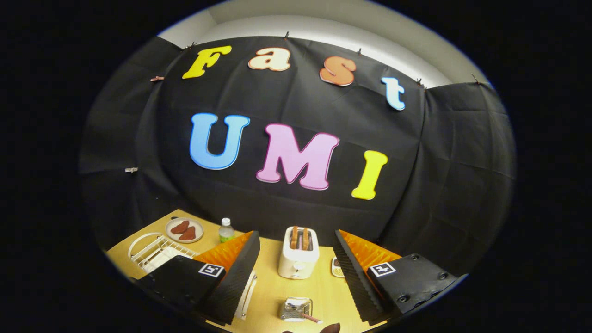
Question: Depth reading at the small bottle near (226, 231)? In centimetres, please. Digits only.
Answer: 42.5

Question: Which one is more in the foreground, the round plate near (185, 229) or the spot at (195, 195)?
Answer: round plate near (185, 229)

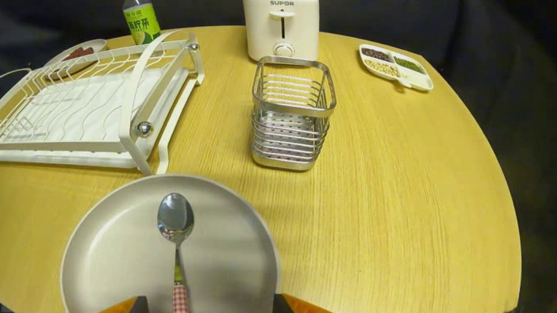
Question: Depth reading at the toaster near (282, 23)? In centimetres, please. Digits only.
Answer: 35.0

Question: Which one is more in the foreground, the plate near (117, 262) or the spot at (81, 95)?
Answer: plate near (117, 262)

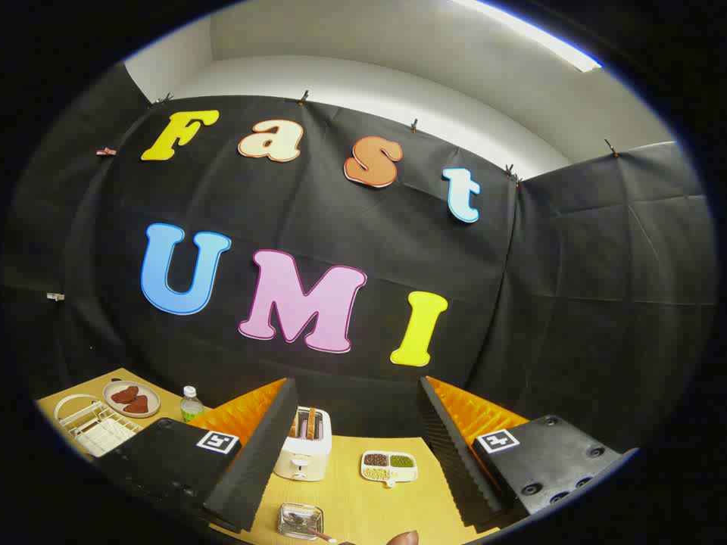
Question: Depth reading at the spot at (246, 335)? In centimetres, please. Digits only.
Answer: 64.3

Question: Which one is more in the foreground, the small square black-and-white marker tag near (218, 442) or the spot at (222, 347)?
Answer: small square black-and-white marker tag near (218, 442)

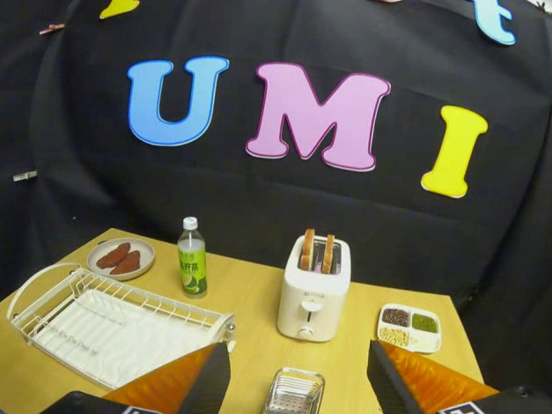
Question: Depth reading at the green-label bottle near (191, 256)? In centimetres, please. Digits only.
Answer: 56.0

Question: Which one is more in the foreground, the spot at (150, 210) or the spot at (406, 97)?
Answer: spot at (406, 97)

